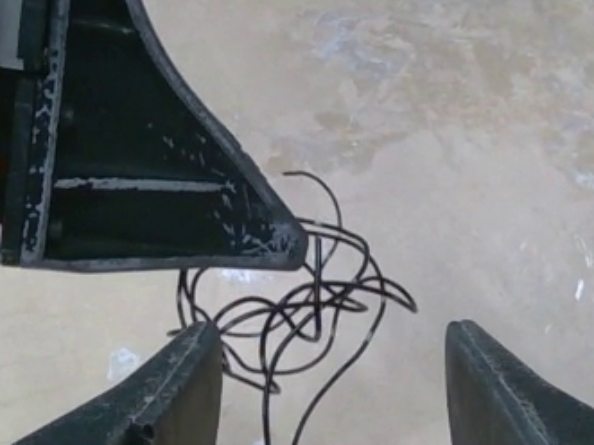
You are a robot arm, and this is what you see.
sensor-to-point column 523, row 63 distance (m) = 0.400
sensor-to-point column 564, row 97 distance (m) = 0.382
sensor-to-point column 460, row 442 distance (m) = 0.126
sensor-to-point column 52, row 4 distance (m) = 0.179
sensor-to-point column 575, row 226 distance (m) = 0.345
